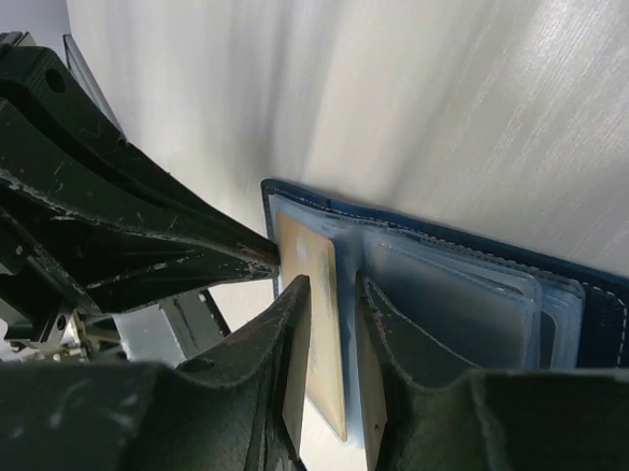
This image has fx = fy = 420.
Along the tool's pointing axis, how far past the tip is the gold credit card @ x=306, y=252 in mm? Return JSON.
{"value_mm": 20}
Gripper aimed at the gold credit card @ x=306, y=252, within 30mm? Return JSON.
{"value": true}
